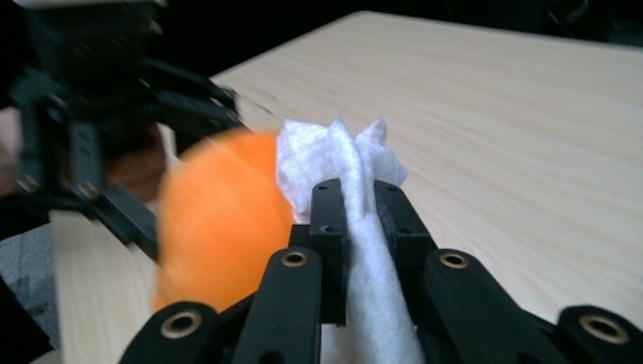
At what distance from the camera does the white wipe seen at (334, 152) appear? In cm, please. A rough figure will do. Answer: Approximately 12 cm.
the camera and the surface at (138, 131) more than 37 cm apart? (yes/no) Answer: No
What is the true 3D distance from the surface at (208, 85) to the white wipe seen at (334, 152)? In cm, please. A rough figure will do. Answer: About 13 cm.
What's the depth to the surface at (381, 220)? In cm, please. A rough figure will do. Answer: Somewhere near 9 cm.
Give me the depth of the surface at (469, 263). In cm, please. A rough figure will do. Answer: Approximately 7 cm.
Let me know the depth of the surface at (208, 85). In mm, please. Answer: It's roughly 204 mm from the lens.
